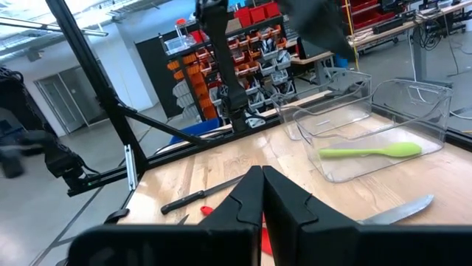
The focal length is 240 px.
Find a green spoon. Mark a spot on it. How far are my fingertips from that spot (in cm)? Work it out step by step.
Where the fingertips would meet: pixel (260, 175), depth ≈ 10.9 cm
Green spoon: pixel (399, 150), depth ≈ 46.1 cm
Forward = object depth - fingertip depth = 46.1 - 10.9 = 35.2 cm
Right of the fingertips ≈ 30.6 cm
Down from the fingertips ≈ 1.2 cm
Total distance = √(forward² + right² + down²) = √(35.2² + 30.6² + 1.2²) = 46.7 cm
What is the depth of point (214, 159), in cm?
72.2
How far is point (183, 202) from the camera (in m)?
0.543
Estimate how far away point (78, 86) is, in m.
4.906
